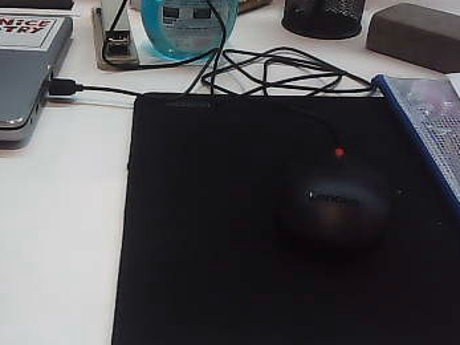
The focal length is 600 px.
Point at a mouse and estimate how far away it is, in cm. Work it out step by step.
Location: (334, 199)
Endpoints: (280, 200), (390, 200)
Span in the image = 390 - 280 = 110 px
Actual span ~ 5.9 cm
Distance = focal length * actual span / span in the image = 600 * 5.9 / 110 = 32.2 cm
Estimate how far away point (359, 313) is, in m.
0.294
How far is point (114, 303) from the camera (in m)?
0.298
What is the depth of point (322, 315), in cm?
29.2
